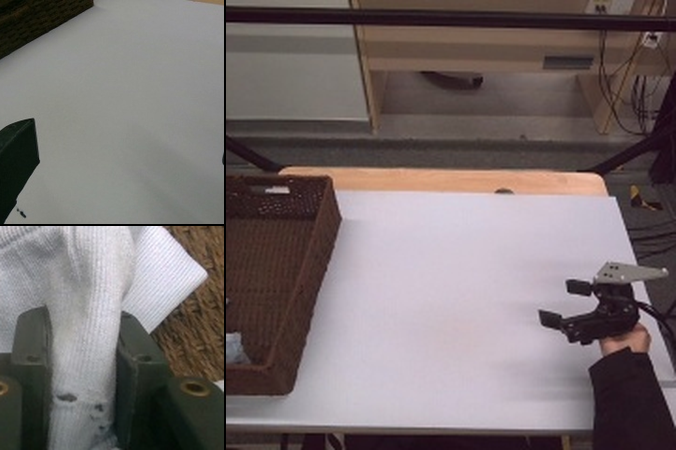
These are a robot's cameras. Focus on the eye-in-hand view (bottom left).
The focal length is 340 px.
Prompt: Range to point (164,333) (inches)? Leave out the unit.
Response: 8.1

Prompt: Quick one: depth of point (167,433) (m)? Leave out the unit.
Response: 0.072

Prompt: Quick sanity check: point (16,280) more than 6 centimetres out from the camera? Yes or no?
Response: yes

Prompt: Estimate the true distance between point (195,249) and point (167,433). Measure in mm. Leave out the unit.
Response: 169

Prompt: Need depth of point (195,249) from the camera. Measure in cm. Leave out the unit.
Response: 22.0

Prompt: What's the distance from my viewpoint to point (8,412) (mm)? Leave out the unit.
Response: 60

